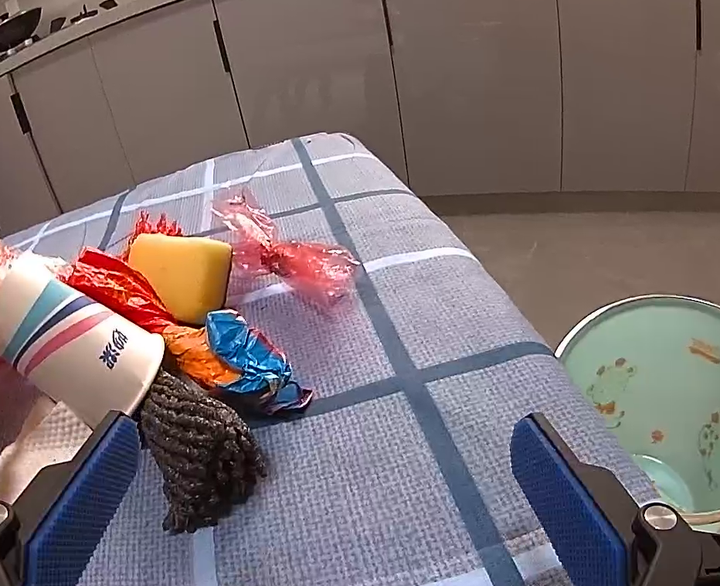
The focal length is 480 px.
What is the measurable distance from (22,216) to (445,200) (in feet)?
5.156

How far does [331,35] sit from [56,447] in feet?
3.669

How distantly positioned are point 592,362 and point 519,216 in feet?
3.114

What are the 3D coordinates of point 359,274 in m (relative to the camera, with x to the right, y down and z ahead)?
(0.000, -0.012, 0.305)

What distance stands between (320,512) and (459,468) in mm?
58

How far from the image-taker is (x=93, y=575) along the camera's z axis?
5.95 inches

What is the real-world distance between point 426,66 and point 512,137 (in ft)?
0.948

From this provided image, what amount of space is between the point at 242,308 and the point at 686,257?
119.1 cm

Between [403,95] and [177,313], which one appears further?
[403,95]

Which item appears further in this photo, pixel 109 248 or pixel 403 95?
pixel 403 95

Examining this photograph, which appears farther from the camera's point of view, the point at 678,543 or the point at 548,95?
the point at 548,95

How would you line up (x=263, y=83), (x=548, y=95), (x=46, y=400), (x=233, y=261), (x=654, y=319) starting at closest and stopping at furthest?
1. (x=46, y=400)
2. (x=233, y=261)
3. (x=654, y=319)
4. (x=548, y=95)
5. (x=263, y=83)

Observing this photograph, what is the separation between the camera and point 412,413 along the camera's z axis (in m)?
0.209

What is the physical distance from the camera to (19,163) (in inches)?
53.92

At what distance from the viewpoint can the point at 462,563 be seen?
0.148m

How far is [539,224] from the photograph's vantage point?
48.74 inches

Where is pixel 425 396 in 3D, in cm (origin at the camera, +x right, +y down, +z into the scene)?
(3.0, 4.8, 21.6)

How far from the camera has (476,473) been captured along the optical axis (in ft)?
0.582

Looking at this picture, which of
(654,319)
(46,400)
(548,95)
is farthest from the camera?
(548,95)

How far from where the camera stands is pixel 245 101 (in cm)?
118.4

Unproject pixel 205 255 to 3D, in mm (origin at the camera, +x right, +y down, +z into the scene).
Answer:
(-90, -22, 270)

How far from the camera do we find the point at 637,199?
46.73 inches

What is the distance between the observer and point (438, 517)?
0.165m
